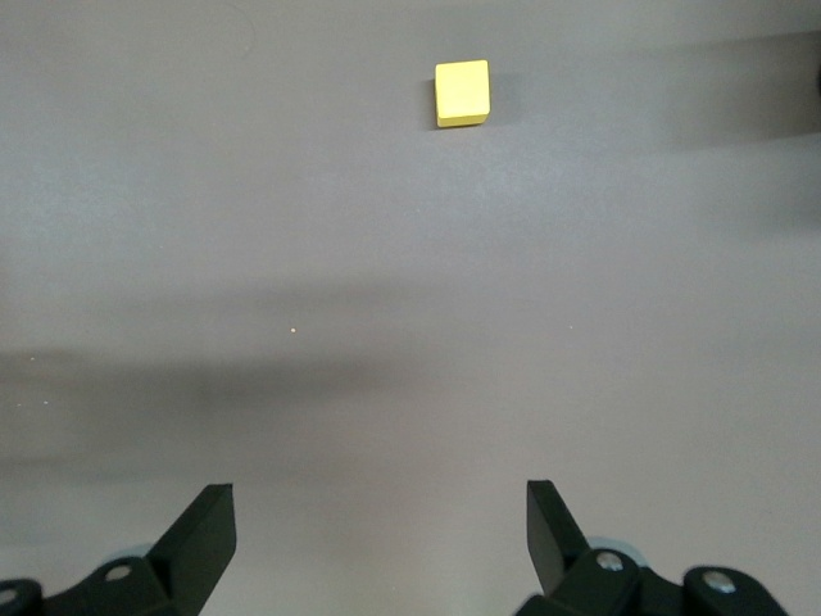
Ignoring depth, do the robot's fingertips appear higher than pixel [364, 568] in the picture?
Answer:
Yes
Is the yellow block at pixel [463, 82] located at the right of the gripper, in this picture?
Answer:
Yes
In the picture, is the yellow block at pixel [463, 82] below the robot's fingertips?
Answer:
No
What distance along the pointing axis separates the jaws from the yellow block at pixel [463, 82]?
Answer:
33.2 cm
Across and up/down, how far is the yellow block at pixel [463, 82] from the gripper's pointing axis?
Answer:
6.1 cm right, then 23.8 cm up
